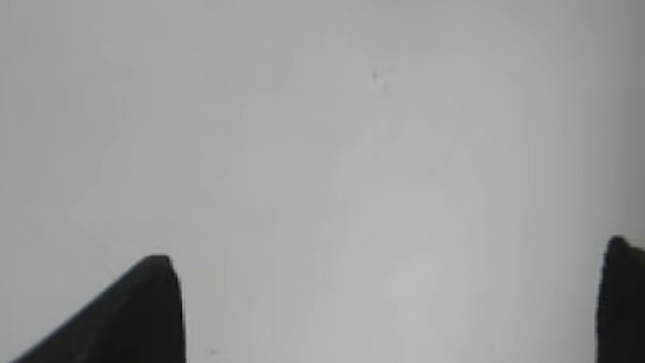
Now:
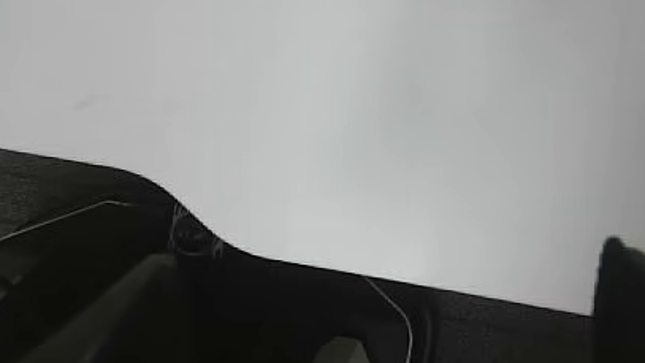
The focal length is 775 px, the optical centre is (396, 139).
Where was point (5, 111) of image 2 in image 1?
out of view
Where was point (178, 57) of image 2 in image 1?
out of view
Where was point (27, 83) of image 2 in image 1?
out of view
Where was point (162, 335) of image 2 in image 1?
on the gripper
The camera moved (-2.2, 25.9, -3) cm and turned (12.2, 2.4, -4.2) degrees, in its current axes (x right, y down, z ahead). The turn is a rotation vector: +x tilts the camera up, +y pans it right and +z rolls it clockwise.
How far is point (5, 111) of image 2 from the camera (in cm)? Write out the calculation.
Same point in image 1: out of view, so can't triangulate
Depth ≈ 31.0 cm
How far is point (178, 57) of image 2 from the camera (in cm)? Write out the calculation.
Same point in image 1: out of view, so can't triangulate
Depth ≈ 30.4 cm
